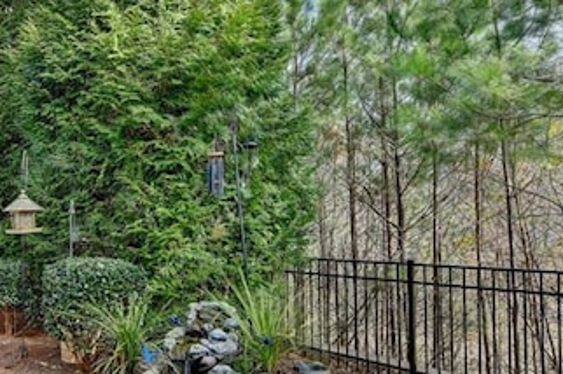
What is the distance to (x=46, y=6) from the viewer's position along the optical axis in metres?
5.18

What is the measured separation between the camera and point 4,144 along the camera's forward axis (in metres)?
5.87

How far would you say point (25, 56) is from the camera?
5034 mm

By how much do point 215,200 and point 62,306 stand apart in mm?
1701

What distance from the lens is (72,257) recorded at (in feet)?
14.6

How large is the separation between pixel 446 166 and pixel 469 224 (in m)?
1.34

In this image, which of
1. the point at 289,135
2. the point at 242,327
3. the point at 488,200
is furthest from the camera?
the point at 488,200

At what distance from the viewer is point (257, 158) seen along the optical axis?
5010 mm

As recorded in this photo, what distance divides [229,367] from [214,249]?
1.52 meters

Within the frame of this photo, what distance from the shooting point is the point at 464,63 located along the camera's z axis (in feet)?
13.6

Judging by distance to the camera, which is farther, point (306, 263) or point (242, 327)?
point (306, 263)

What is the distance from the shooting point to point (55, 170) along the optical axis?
16.1ft

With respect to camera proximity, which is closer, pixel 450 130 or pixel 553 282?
pixel 450 130

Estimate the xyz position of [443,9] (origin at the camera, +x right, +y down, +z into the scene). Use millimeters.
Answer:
(1292, -1477, 4662)

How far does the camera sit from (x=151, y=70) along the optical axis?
15.0 feet

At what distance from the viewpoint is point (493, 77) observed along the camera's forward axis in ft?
13.2

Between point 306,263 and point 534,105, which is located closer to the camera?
point 534,105

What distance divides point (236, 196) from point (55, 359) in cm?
223

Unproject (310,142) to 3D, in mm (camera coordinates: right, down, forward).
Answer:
(252, -455, 5450)

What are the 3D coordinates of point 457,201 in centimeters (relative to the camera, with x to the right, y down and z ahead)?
(223, 22, 727)

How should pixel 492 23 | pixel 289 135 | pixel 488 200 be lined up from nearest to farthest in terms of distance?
pixel 492 23 < pixel 289 135 < pixel 488 200

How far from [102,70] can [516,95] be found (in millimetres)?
3374

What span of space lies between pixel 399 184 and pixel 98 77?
3708 millimetres
